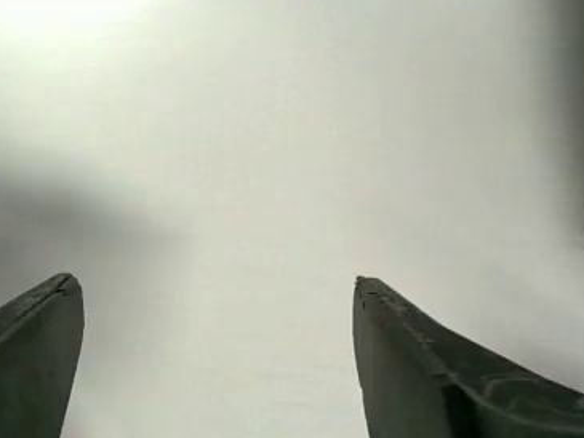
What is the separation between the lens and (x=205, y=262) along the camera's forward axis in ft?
0.799

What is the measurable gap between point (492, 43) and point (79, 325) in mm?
223

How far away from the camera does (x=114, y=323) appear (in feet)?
0.754

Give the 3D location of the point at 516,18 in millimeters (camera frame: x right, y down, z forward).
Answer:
(100, -90, 290)

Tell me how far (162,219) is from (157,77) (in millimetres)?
51

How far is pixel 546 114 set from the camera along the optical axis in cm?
32.6

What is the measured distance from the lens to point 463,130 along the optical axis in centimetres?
29.7

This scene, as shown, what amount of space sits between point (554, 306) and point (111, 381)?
0.913 ft

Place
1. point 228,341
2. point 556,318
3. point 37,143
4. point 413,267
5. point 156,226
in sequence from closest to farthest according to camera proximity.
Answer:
1. point 37,143
2. point 156,226
3. point 228,341
4. point 413,267
5. point 556,318

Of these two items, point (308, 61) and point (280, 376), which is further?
point (280, 376)

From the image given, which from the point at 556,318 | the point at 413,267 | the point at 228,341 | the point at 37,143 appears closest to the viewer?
the point at 37,143

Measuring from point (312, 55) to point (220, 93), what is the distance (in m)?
0.040

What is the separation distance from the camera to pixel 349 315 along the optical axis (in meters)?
0.299

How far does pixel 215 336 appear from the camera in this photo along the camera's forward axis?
10.19 inches

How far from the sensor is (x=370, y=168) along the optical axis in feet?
0.897

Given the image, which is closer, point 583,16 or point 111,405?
point 111,405

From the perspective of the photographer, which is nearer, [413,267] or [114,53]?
[114,53]

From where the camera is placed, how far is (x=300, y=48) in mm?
233

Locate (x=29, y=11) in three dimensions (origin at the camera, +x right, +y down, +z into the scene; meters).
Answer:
(-0.077, -0.061, 0.178)

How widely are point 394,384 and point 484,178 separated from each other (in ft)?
0.740

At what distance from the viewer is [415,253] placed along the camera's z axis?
1.012 feet

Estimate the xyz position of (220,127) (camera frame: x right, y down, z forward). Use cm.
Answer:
(-2.6, -3.3, 22.6)
